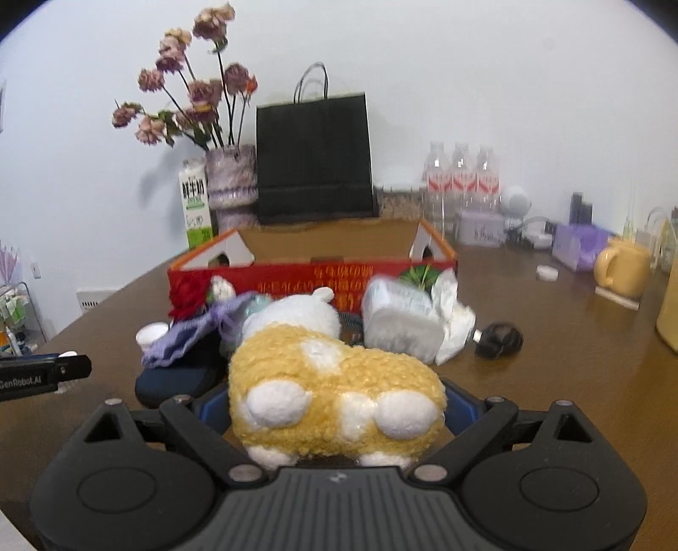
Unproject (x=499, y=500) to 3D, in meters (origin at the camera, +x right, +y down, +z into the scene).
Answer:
(0.029, 0.035, 0.044)

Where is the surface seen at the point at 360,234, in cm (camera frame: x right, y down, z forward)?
(3.6, -12.1, 52.2)

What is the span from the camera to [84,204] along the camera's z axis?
85.4 cm

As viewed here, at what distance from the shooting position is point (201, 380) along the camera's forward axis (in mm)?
226

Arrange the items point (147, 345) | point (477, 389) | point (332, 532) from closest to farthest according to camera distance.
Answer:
point (332, 532) → point (477, 389) → point (147, 345)

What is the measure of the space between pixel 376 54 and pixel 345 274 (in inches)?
25.37

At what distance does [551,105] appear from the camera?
55.4cm

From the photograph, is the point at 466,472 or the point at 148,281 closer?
the point at 466,472

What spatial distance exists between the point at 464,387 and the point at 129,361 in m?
0.336

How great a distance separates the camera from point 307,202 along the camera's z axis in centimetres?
66.3

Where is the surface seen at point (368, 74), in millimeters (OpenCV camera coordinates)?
(70, -560, 610)

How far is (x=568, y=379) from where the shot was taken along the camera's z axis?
0.735ft

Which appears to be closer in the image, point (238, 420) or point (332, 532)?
point (332, 532)

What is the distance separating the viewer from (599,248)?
0.453 meters

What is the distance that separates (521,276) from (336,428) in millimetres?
466

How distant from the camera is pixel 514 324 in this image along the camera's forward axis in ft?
1.044

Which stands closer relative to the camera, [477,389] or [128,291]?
[477,389]

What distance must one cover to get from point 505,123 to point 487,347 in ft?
2.173

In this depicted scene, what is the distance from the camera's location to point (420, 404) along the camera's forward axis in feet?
0.307

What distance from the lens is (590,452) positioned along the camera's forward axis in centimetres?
5.0

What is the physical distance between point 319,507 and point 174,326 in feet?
0.914

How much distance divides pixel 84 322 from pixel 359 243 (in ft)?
1.596

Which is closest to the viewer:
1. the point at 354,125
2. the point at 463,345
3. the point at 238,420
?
the point at 238,420
